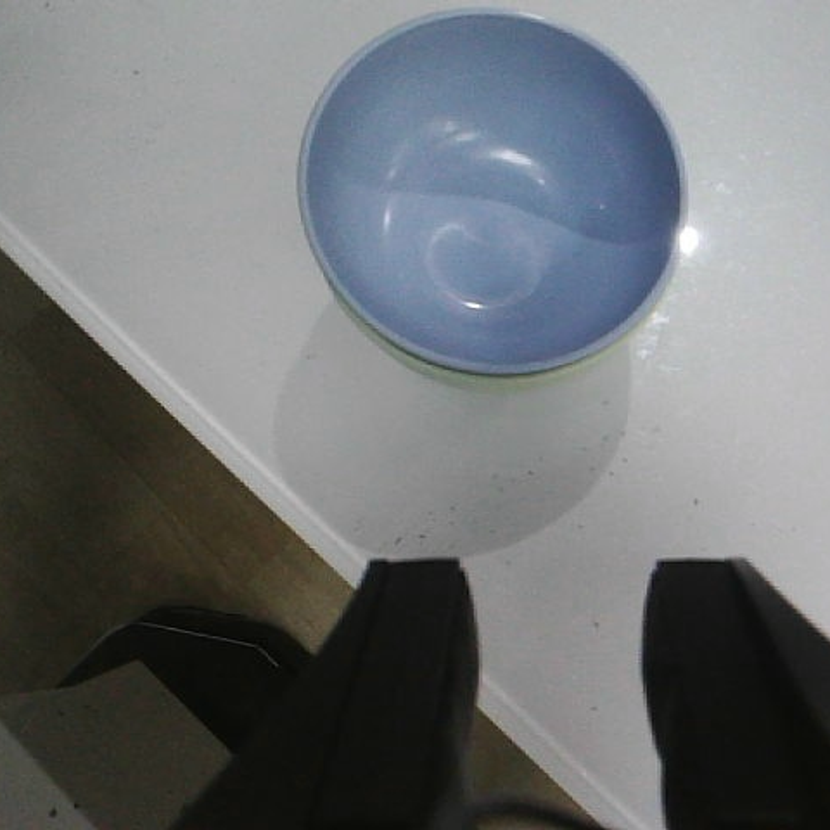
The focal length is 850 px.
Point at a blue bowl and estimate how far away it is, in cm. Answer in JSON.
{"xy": [493, 172], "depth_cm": 35.1}
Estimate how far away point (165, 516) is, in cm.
108.6
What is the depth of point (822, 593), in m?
0.322
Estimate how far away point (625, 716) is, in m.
0.305
